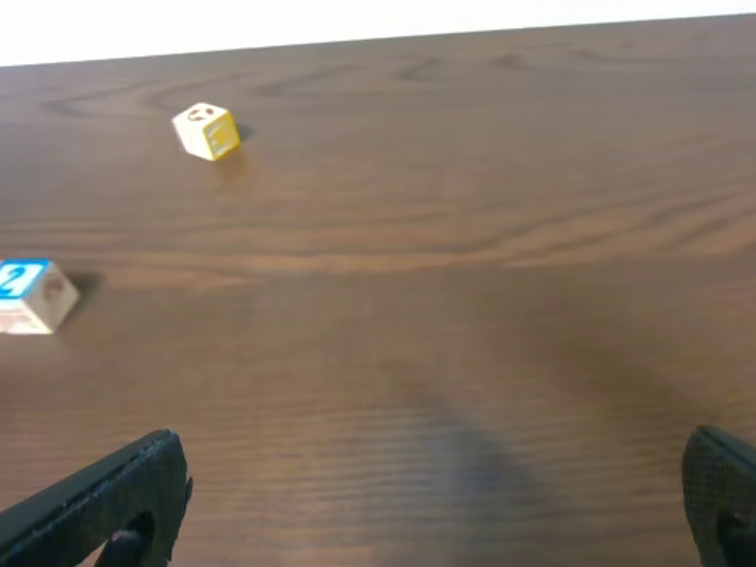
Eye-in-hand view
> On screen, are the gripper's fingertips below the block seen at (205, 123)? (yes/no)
Yes
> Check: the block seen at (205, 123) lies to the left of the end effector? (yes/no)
Yes
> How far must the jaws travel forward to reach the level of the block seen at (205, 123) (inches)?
~12.4 inches
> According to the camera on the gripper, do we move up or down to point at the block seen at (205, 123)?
Up
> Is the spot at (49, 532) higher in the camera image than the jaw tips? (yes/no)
No
